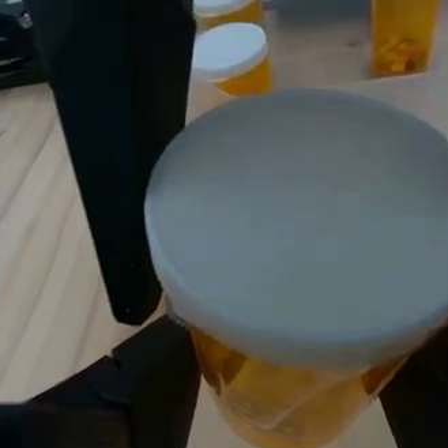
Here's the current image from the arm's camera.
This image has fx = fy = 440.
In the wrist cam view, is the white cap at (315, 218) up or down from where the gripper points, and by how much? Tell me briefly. Approximately 3.8 centimeters up.
